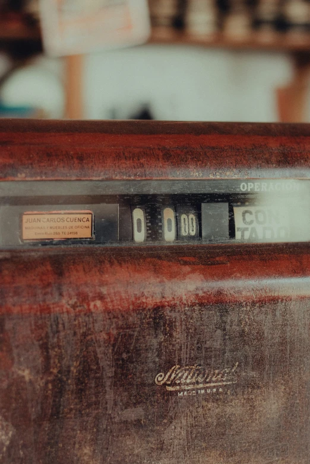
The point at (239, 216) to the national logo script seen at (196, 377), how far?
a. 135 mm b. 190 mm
a.
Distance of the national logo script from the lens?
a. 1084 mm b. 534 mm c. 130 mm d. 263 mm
b.
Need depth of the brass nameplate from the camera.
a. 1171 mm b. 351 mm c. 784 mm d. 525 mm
d.
